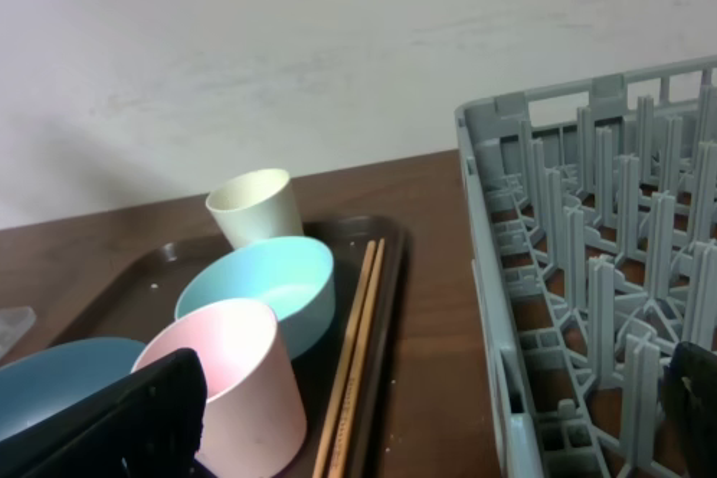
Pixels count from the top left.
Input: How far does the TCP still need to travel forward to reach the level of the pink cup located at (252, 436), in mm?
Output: around 90 millimeters
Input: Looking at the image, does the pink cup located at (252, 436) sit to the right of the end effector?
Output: no
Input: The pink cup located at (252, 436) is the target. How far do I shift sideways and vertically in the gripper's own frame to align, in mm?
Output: left 86 millimeters; down 122 millimeters
